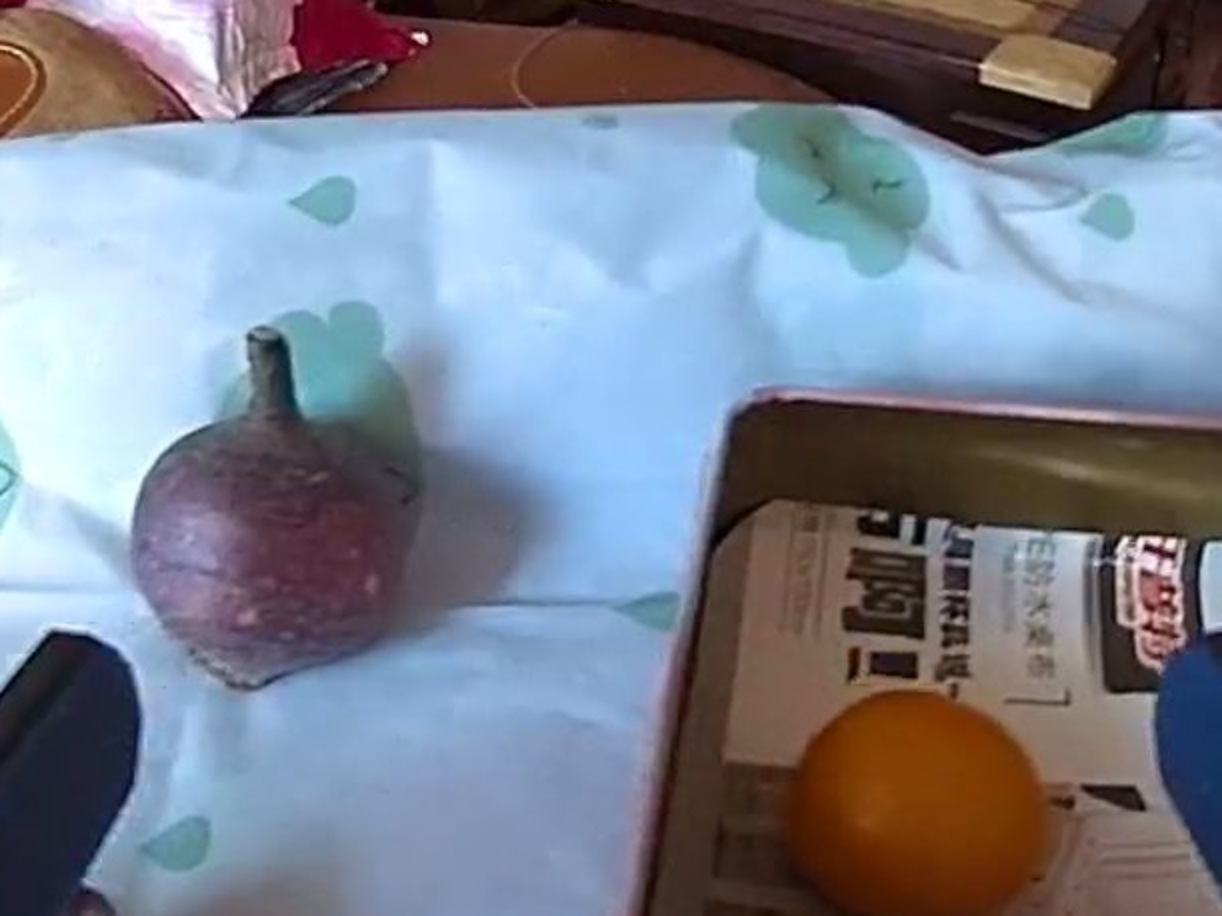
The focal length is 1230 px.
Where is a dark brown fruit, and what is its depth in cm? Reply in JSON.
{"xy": [273, 529], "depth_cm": 19.9}
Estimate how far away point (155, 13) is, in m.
1.160
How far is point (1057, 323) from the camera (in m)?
0.243
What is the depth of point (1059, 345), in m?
0.242
